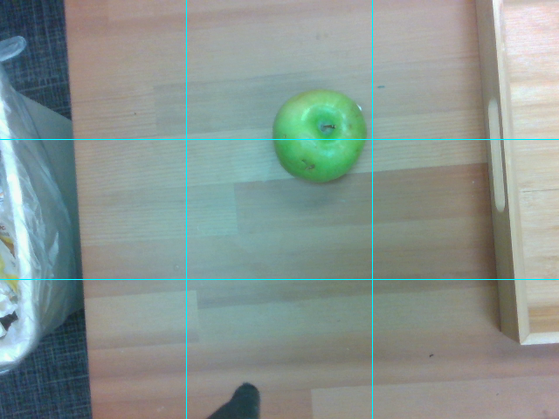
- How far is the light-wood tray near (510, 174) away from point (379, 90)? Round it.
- 12 cm
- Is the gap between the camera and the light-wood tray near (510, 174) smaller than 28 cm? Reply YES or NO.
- NO
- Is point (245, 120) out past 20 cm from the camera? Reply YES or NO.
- YES
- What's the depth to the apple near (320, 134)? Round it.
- 38 cm
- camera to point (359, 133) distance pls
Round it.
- 39 cm
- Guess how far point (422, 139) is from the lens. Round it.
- 42 cm
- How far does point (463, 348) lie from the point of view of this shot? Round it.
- 41 cm
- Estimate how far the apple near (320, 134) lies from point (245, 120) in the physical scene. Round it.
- 7 cm
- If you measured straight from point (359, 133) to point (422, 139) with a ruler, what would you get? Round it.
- 6 cm
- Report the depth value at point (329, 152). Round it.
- 38 cm
